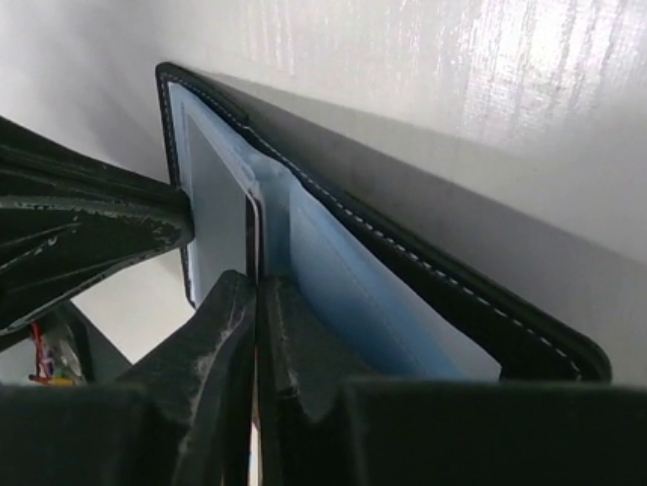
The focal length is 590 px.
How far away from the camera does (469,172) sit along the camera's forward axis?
127 mm

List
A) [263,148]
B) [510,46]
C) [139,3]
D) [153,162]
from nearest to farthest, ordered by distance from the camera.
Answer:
[510,46]
[263,148]
[139,3]
[153,162]

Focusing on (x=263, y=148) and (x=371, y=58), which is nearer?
(x=371, y=58)

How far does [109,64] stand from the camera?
216 mm

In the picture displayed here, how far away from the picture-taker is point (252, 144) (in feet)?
0.524

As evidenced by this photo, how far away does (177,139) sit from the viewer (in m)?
0.192

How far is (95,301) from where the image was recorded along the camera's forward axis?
355 millimetres

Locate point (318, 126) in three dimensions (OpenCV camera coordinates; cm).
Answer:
(-0.1, -3.0, 15.2)

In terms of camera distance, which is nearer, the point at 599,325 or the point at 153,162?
the point at 599,325

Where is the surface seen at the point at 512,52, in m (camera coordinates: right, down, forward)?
(0.034, -0.035, 0.109)

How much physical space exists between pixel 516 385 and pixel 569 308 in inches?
3.85

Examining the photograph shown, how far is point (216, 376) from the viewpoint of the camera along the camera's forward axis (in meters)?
0.078

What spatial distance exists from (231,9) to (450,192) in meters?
0.077

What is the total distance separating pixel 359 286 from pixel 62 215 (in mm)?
109

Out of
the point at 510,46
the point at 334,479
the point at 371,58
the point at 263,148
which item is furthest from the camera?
the point at 263,148

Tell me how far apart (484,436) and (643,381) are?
0.340 feet

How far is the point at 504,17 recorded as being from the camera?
107 mm

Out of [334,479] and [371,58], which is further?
[371,58]

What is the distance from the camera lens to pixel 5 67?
29.7 centimetres

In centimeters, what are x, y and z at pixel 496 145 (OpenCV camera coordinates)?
(3.4, -1.9, 12.0)

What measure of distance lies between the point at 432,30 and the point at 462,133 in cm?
2.2

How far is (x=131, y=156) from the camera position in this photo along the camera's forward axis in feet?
0.773

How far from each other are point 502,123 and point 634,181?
25 millimetres
